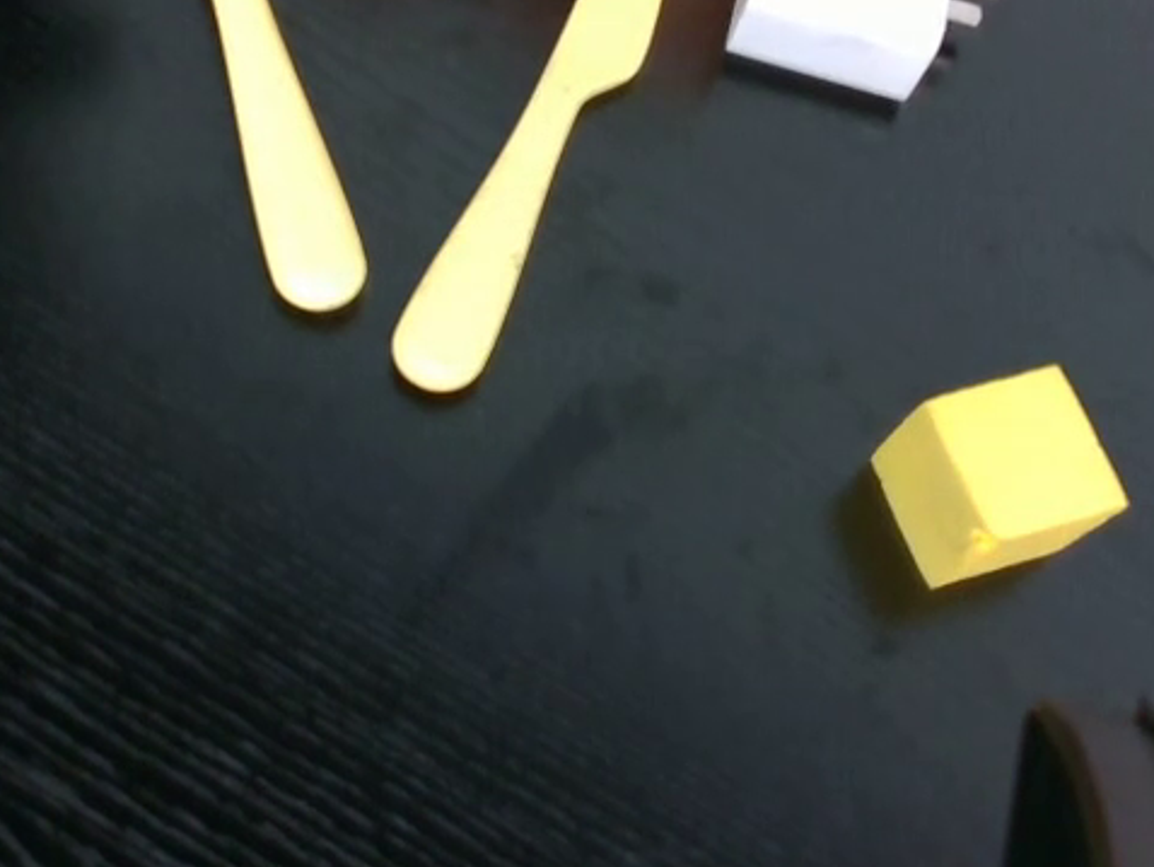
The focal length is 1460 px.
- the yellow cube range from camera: 32.4 centimeters
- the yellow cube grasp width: 5.0 centimeters
